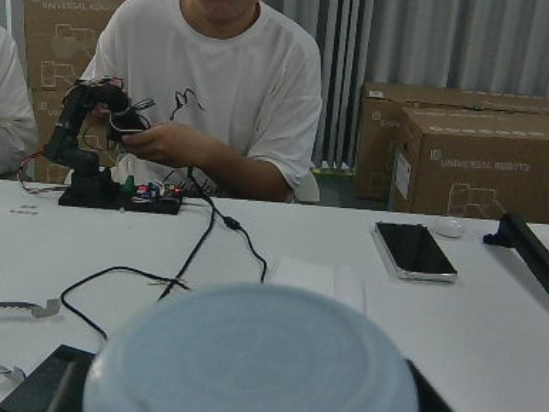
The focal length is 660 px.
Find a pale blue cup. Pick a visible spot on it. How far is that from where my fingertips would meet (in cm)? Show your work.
Where the fingertips would meet: at (239, 391), depth ~ 16.0 cm
Pale blue cup: at (234, 388), depth ~ 11.1 cm
Forward = object depth - fingertip depth = 11.1 - 16.0 = -4.9 cm
Right of the fingertips ~ -0.4 cm
Down from the fingertips ~ -1.8 cm
Distance = sqrt(forward**2 + right**2 + down**2) = sqrt((-4.9)**2 + (-0.4)**2 + (-1.8)**2) = 5.2 cm
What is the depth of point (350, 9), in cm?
315.4
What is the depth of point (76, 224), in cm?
101.4
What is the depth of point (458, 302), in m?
0.834
